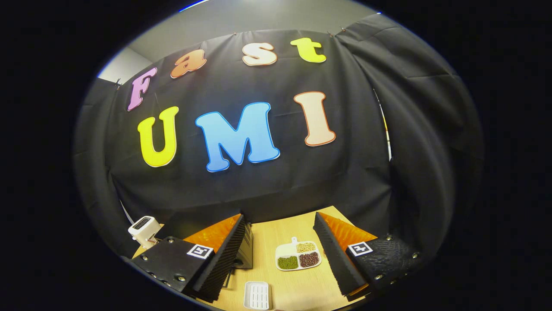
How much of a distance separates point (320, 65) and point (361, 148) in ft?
1.78

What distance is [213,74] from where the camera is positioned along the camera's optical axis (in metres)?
0.50

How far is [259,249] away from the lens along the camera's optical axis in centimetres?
43.6

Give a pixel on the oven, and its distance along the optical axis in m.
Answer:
(246,248), 0.363 m

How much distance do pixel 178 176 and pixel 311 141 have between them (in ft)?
2.18

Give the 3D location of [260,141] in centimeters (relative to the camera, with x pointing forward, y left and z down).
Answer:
(58.5, 6.8, -8.5)

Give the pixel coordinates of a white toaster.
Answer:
(143,226)

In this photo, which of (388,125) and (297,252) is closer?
(297,252)

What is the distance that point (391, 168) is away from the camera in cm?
56.4

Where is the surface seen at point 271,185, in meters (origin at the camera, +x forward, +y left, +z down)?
(0.617, 0.025, 0.136)

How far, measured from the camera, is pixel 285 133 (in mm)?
592

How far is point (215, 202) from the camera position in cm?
60.1

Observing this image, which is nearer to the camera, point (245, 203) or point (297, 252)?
point (297, 252)

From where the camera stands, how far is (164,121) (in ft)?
1.58

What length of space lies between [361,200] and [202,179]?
82.0cm

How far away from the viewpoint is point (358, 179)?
0.62 metres

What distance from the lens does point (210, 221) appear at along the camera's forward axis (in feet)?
1.99

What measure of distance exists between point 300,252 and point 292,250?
31 millimetres

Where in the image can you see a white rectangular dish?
(257, 295)
